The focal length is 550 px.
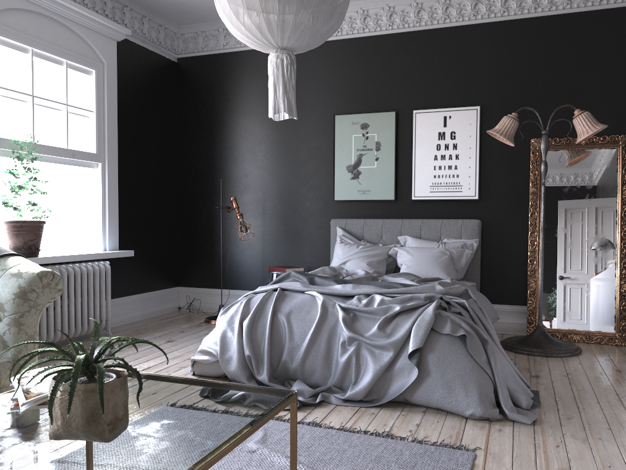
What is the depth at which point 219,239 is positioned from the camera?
7.52m

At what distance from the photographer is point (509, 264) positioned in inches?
245

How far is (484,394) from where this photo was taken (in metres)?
3.52

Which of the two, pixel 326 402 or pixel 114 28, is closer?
pixel 326 402

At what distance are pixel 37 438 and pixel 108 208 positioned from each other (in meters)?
4.83

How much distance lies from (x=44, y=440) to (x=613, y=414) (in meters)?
3.44

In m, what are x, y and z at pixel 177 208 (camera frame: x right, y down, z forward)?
(-1.91, -0.37, 7.74)

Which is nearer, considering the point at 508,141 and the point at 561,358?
the point at 561,358

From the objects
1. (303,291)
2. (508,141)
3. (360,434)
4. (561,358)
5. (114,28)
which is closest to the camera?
(360,434)

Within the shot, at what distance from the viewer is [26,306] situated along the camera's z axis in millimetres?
3379

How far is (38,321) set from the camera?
11.3 feet

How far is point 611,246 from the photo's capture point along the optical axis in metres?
5.74

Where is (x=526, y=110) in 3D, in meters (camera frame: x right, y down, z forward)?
(2.38, -1.38, 6.13)

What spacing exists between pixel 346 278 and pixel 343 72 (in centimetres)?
293

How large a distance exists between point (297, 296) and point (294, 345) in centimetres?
50

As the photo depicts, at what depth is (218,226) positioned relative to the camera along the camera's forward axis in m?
7.52

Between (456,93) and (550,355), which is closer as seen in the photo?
(550,355)

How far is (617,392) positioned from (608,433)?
943 mm

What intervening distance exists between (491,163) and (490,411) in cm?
354

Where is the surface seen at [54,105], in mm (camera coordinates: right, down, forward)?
(-2615, -1305, 5573)

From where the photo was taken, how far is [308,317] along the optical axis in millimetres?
4175

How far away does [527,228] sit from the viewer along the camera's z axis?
6.14 metres

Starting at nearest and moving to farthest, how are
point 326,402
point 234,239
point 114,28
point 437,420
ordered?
point 437,420
point 326,402
point 114,28
point 234,239
